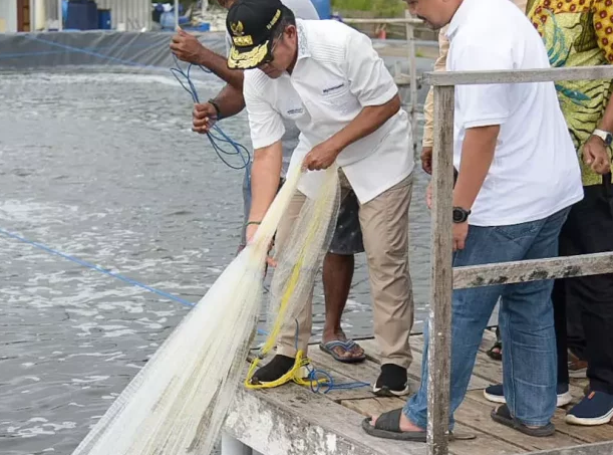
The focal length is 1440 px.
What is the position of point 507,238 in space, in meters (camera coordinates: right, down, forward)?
(0.62, 0.03, 4.48)

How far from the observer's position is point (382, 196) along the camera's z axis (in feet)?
16.9

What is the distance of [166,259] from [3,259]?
1348 millimetres

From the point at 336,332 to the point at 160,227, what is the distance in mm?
7992

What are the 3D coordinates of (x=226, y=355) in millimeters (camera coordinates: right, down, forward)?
(-270, 428, 4830)

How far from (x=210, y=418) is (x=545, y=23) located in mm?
1787

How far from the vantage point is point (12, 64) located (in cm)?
3515

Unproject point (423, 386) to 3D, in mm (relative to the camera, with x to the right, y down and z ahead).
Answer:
(371, 502, 4579)

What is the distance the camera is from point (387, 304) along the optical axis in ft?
17.1

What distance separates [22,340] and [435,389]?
5212 mm

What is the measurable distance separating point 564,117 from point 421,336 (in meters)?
1.37

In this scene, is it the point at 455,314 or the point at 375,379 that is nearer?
the point at 455,314

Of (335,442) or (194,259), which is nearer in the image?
(335,442)

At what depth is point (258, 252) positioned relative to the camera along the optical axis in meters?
4.97

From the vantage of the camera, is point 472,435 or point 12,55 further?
point 12,55

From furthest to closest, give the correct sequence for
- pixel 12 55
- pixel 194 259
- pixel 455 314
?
pixel 12 55, pixel 194 259, pixel 455 314

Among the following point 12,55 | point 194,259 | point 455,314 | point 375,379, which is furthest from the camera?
point 12,55

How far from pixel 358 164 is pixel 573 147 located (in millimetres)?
851

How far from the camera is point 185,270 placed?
1150 centimetres

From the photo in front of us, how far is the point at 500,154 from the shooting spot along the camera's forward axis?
4.41 meters

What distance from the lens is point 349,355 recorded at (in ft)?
18.6

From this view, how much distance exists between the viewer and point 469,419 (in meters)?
4.96

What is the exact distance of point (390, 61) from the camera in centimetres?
2761
